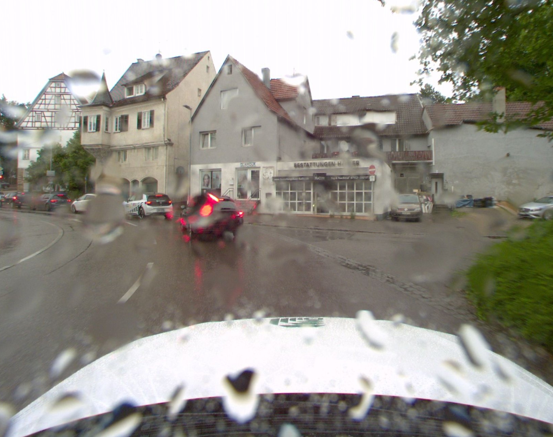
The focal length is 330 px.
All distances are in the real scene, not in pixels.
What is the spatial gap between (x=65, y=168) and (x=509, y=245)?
149 feet

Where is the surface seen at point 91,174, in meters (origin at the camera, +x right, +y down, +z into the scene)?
(-21.96, -5.32, 40.04)

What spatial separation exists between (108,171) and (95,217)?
369 inches

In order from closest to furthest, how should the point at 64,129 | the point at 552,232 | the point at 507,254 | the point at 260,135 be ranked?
the point at 507,254, the point at 552,232, the point at 260,135, the point at 64,129

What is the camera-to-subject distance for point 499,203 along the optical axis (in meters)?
25.8

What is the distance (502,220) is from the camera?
18.9 m

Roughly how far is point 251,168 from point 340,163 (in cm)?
668

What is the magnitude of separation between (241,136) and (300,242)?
1515 centimetres

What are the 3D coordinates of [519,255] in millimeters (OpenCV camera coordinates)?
(2888, 423, 3821)

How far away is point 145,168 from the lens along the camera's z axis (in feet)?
94.4

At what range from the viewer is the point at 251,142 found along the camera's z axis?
23810 millimetres

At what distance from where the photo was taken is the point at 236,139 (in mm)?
24083

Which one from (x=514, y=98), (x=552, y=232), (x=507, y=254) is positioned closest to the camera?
(x=507, y=254)

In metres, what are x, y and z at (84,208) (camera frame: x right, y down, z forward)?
(-13.70, -0.78, 24.45)

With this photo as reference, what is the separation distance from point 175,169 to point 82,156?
1918cm

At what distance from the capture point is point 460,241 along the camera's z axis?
1205 centimetres

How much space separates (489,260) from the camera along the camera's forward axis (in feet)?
14.5

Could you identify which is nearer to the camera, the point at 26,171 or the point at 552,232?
the point at 552,232

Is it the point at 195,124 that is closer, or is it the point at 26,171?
the point at 195,124

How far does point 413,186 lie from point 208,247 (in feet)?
79.2

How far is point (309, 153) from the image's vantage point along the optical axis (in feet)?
97.9

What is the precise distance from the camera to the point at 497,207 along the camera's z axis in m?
25.6
